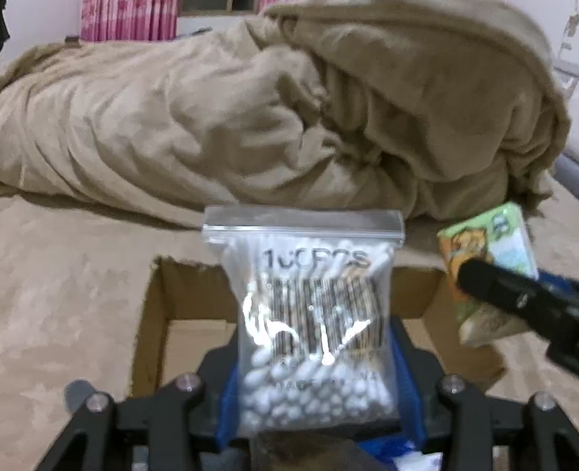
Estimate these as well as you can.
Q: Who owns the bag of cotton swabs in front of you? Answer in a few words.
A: Can't tell from the photo.
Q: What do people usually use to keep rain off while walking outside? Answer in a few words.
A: An umbrella or a raincoat.
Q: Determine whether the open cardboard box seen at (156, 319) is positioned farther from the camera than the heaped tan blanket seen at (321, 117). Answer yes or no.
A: No
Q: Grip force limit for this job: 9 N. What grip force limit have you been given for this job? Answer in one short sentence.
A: The grip force limit is 9 N.
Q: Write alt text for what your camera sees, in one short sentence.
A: A clear zip bag of cotton swabs in front of a cardboard box on a bed, with a rumpled tan blanket behind.
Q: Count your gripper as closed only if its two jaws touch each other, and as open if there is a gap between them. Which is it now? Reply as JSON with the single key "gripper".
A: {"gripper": "open"}
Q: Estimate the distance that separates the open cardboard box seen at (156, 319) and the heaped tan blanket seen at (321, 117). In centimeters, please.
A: Approximately 31.2 centimetres
